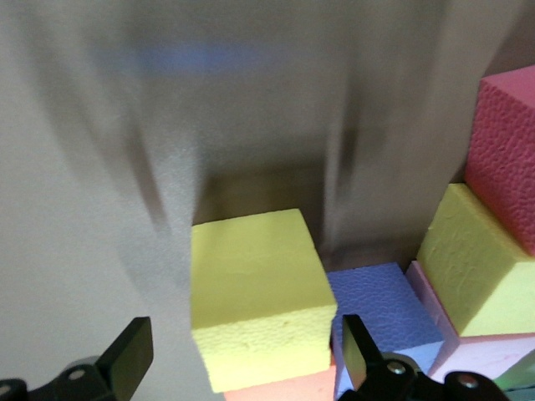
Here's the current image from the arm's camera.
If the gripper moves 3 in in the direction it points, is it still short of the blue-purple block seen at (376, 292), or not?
No

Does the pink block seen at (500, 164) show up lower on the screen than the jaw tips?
No.

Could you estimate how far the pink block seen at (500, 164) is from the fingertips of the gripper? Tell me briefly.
It's 5.6 in.

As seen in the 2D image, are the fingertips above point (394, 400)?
Yes.

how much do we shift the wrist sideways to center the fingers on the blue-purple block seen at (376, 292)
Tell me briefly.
3.1 in to the right, approximately.

